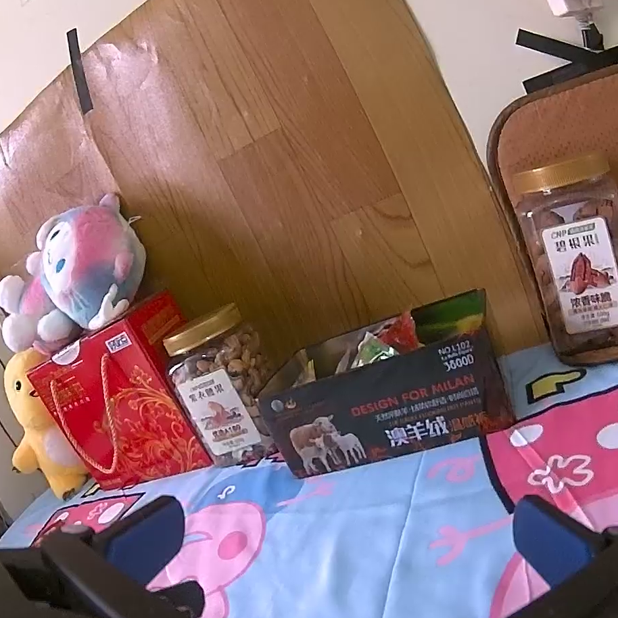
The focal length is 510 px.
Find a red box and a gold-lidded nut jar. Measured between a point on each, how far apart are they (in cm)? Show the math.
Red box: pixel (106, 393), depth: about 50.9 cm
Gold-lidded nut jar: pixel (218, 371), depth: about 48.4 cm
Gap across the image: about 14.0 cm
Depth gap = 50.9 - 48.4 = 2.5 cm
Distance = sqrt(gap across the image^2 + depth gap^2) = sqrt(14.0^2 + 2.5^2) = 14.2 cm
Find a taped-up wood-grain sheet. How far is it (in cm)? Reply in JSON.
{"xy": [275, 121], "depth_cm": 48.3}
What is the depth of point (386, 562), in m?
0.30
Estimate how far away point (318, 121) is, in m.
0.47
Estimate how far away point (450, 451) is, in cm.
37.7
